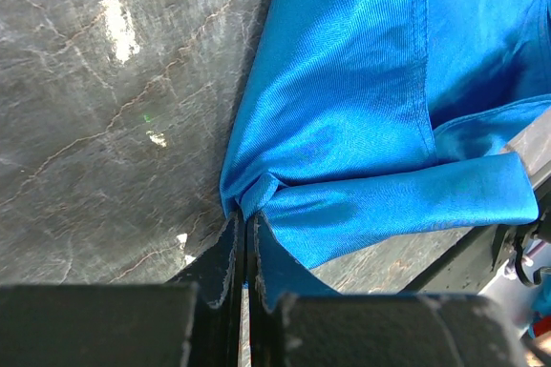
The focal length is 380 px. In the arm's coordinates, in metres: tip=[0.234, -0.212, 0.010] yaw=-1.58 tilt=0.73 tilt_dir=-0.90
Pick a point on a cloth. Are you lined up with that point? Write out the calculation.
Cloth: pixel (403, 61)
Going straight down, the gripper lands at: (238, 212)
Offset right in the picture ≈ 0.081 m
Offset up in the picture ≈ 0.055 m
Picture right, in the arm's axes = (cos(yaw), sin(yaw)) = (cos(-1.58), sin(-1.58)) = (-0.009, -1.000)
Picture up, in the arm's axes = (-sin(yaw), cos(yaw)) = (1.000, -0.009)
Move = offset right · picture right + offset up · picture up = 0.081 · (-0.009, -1.000) + 0.055 · (1.000, -0.009) = (0.054, -0.081) m
Goal = tip + move = (0.234, -0.212) + (0.054, -0.081) = (0.288, -0.293) m
Distance to move = √(0.054² + (-0.081)²) = 0.097 m
Lined up (within 0.02 m)? 0.097 ≥ 0.02, so no
